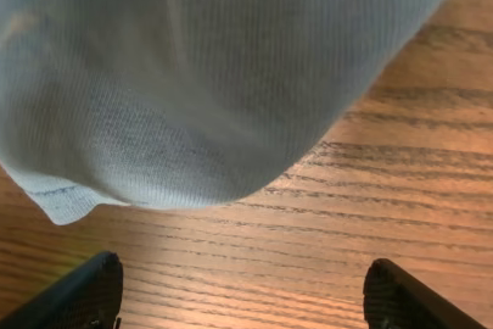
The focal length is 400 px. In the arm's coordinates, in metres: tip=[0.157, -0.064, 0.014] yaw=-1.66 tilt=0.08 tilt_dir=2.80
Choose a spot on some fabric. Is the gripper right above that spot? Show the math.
Fabric: pixel (153, 46)
Spot straight below the gripper: (245, 195)
Offset right in the picture ~ -0.020 m
Offset up in the picture ~ 0.049 m
Picture right, in the arm's axes = (cos(yaw), sin(yaw)) = (cos(-1.66), sin(-1.66)) = (-0.089, -0.996)
Picture up, in the arm's axes = (-sin(yaw), cos(yaw)) = (0.996, -0.089)
Move = offset right * picture right + offset up * picture up = -0.020 * (-0.089, -0.996) + 0.049 * (0.996, -0.089) = (0.051, 0.016) m
Goal = tip + move = (0.157, -0.064) + (0.051, 0.016) = (0.208, -0.048) m
Length of the move = sqrt(0.051**2 + 0.016**2) = 0.053 m
Lined up (within 0.02 m)? 0.053 >= 0.02, so no
